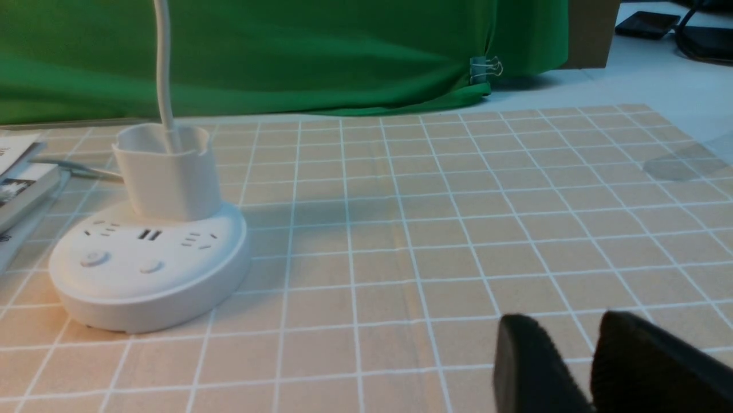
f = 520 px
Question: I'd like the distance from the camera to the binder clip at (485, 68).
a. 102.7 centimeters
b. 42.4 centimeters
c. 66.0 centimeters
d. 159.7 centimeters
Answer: c

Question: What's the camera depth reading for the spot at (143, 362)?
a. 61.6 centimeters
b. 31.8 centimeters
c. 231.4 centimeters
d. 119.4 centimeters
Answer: b

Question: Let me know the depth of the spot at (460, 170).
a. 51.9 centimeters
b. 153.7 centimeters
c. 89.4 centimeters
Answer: a

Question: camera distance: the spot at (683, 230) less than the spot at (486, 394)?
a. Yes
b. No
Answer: b

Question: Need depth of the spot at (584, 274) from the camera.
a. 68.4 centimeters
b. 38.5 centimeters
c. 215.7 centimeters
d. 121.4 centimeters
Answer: b

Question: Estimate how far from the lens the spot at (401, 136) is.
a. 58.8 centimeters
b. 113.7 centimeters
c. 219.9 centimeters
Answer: a

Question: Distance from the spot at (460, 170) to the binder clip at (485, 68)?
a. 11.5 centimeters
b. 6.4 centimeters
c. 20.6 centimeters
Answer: c

